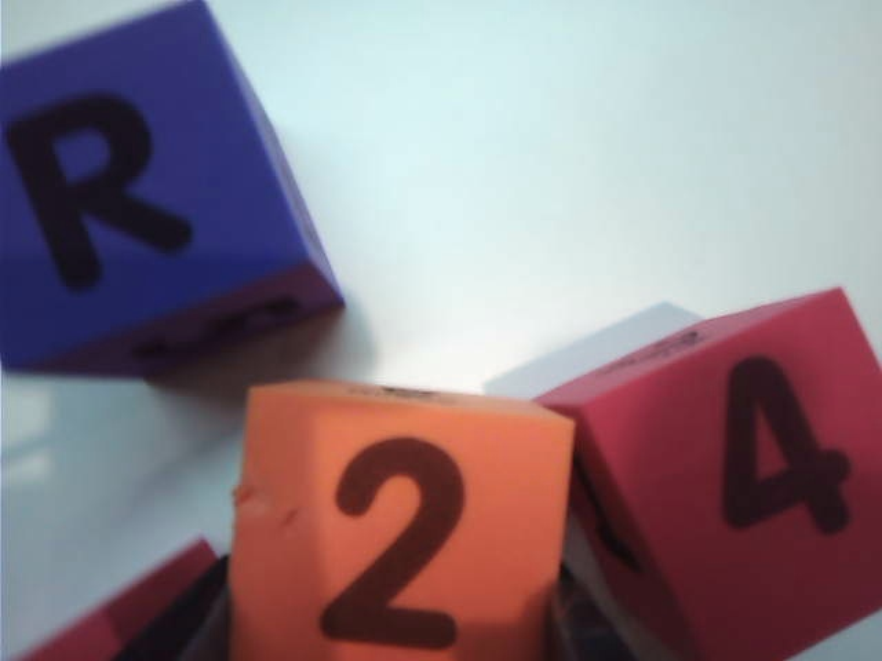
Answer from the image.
Moving the center of a region of interest from the red cube seen at (731, 437) over to the purple block seen at (160, 240), is the horizontal move to the right or left?
Options: right | left
Answer: left
The purple block seen at (160, 240) would end up on which side, right or left, if the picture were turned through 360°?
Options: left | right
Answer: left
Turning the picture a quarter turn clockwise, is the red cube seen at (731, 437) then below or above the orange block seen at (400, 512)?
Options: below | above
Answer: below
